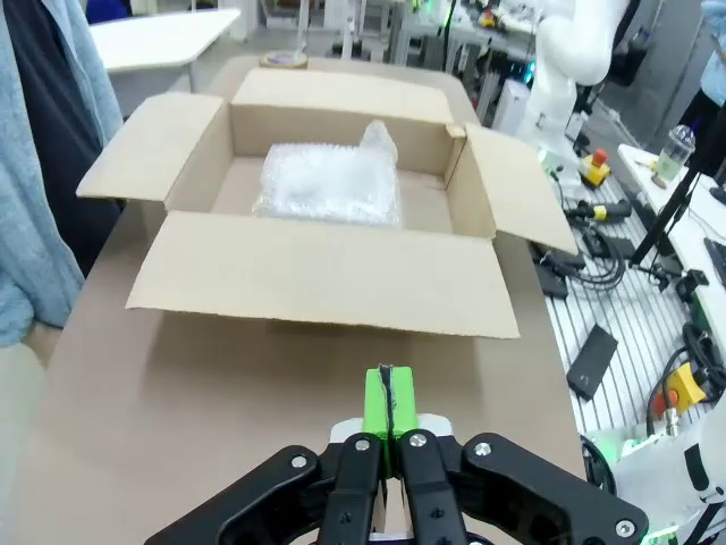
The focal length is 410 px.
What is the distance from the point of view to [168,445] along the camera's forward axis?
340 mm

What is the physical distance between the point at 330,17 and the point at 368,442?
464.3 centimetres

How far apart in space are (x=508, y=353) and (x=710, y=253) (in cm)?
79.9

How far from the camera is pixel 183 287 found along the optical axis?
1.059 feet

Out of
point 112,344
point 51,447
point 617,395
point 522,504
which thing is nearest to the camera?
point 522,504

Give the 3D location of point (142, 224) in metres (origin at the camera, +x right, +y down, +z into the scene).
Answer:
(-0.306, -0.075, 0.517)

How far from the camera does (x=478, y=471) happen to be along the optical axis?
92mm

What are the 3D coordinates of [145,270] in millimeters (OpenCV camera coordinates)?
(-192, -6, 332)

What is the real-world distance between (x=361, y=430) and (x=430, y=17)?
2558 millimetres

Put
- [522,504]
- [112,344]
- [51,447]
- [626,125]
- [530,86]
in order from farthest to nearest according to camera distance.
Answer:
[626,125] > [530,86] > [112,344] > [51,447] > [522,504]

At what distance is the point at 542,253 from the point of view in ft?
2.486

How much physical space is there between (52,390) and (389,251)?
394 mm

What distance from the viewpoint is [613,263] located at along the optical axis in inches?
30.45

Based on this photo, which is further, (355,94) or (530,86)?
(530,86)

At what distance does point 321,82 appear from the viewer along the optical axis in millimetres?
623

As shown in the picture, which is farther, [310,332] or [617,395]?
[617,395]

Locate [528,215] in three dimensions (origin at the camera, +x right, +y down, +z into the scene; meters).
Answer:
(0.199, -0.074, 0.459)

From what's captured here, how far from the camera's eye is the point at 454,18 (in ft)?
6.734

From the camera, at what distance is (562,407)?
1.354 feet

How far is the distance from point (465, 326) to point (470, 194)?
0.251 metres

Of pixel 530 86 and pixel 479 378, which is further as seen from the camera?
pixel 530 86

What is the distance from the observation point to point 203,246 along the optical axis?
36.0 cm

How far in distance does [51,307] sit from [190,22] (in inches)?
49.11
